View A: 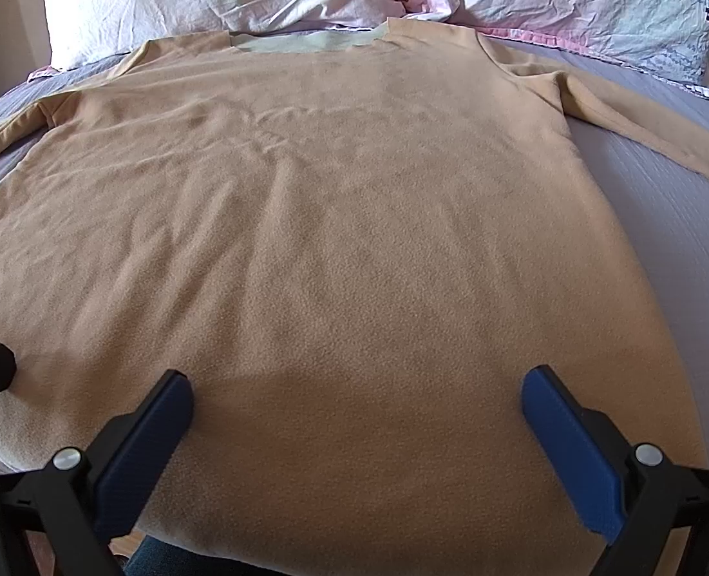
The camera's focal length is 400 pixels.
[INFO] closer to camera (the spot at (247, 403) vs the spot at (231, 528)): spot at (231, 528)
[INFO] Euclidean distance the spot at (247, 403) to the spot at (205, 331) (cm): 3
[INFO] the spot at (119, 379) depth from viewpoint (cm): 12
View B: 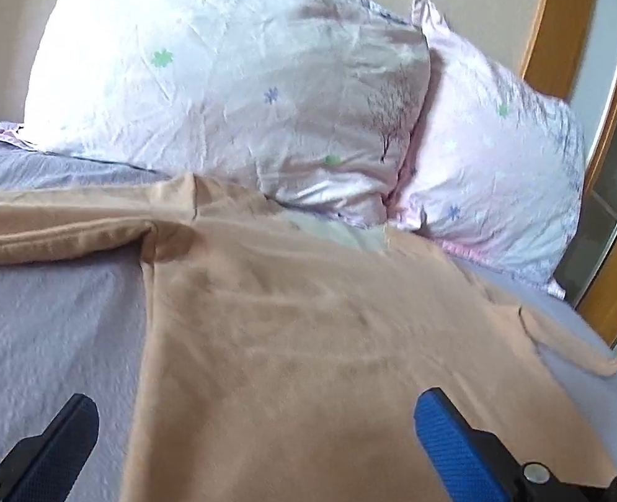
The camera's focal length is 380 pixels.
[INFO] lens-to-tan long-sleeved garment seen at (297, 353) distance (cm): 24
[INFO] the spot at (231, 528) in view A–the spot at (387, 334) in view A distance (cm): 8
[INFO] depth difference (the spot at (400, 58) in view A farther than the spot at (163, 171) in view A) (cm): 11
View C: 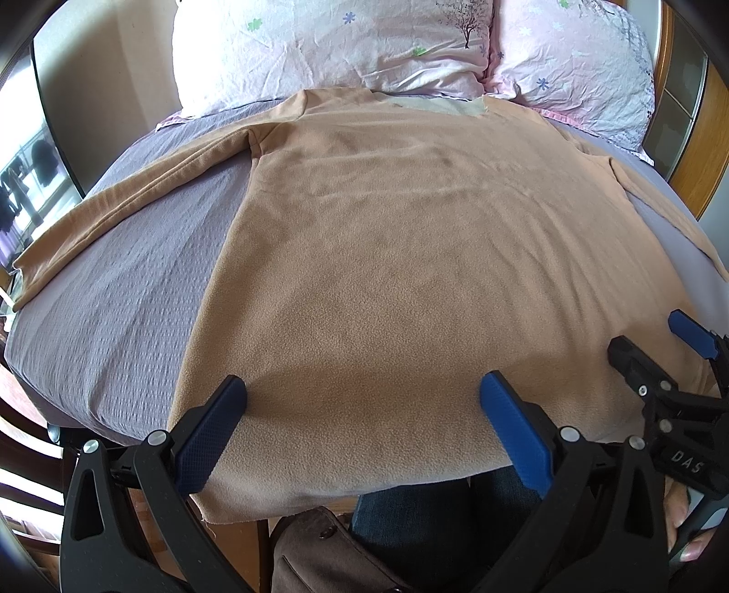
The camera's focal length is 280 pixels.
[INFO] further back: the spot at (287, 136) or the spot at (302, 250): spot at (287, 136)
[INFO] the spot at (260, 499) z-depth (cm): 9
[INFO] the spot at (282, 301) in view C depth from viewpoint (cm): 14
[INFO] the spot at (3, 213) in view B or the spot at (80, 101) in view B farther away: spot at (80, 101) in view B
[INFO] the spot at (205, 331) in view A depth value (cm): 13
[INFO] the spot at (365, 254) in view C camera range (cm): 16
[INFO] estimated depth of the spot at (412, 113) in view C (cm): 30
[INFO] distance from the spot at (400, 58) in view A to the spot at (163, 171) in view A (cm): 23
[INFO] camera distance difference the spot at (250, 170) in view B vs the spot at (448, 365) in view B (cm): 17
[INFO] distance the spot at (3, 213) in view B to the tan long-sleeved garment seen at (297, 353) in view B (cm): 25
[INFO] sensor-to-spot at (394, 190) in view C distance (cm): 19
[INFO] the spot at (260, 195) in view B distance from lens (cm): 48
